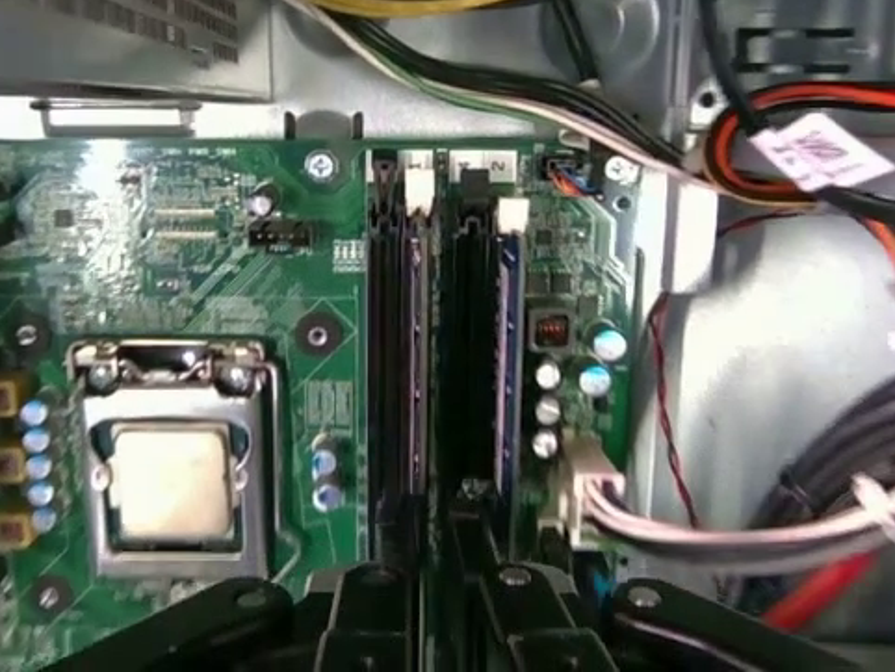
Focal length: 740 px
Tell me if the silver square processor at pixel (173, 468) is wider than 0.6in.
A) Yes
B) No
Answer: A
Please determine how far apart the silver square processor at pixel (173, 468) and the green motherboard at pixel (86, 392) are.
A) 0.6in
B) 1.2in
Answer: B
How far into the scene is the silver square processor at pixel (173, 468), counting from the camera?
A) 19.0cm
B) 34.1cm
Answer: A
